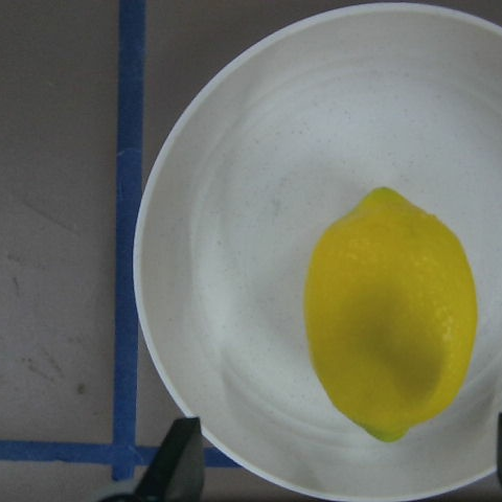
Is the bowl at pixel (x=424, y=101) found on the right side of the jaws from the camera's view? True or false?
true

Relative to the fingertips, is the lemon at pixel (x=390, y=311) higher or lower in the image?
higher

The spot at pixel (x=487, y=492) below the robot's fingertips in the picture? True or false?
true

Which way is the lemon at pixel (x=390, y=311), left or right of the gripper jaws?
right

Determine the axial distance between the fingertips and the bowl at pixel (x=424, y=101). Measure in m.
0.052 m

